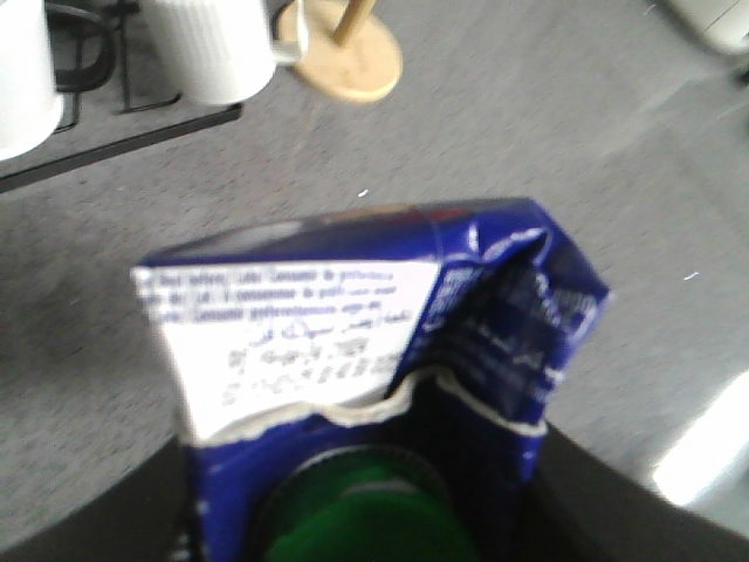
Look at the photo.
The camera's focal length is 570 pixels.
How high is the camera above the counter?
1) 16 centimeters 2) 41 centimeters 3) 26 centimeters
2
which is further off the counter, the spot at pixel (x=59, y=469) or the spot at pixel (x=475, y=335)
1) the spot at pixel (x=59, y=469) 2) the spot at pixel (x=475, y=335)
2
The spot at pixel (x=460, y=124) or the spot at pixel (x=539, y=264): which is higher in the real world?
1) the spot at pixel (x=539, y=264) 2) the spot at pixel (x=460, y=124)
1
